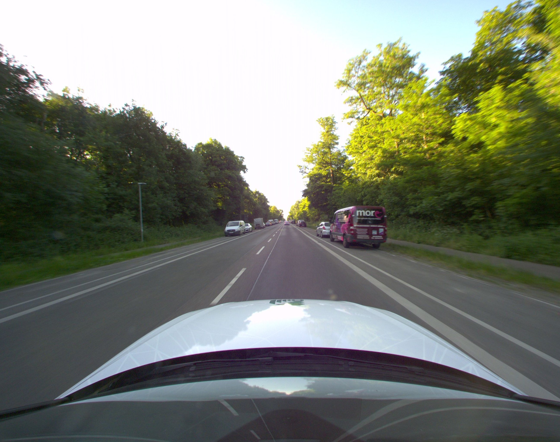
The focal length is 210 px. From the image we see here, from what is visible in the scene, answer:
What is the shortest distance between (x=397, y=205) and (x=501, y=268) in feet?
41.8

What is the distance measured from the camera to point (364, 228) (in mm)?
10942

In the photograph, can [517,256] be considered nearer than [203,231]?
Yes

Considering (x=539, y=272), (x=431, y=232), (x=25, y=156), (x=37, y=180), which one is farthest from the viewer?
(x=431, y=232)

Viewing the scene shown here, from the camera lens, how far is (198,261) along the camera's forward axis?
8462 millimetres

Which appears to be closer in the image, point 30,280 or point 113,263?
point 30,280

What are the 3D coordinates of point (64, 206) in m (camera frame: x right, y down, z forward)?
(-11.92, -0.74, 11.39)

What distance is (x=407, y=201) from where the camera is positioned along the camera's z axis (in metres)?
17.0

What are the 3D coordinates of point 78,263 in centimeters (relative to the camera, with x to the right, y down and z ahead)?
(-850, 178, 867)

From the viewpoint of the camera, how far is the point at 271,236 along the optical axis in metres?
21.3

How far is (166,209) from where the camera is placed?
23.3 meters

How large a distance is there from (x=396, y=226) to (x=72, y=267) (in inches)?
923

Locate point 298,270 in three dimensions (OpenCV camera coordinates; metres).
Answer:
(0.45, 1.53, 6.38)

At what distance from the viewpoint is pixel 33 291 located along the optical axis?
213 inches

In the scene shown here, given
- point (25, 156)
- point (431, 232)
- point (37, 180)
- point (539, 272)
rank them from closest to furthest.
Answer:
1. point (539, 272)
2. point (25, 156)
3. point (37, 180)
4. point (431, 232)

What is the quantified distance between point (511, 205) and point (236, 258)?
11670mm

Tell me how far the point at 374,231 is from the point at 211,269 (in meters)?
8.25

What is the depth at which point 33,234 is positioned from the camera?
10730mm

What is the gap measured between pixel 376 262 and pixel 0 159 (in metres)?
16.2

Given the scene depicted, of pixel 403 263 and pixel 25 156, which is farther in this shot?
pixel 25 156

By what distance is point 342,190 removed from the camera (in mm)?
31270

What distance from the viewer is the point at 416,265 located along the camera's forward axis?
23.5ft

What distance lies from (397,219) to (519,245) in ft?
37.1
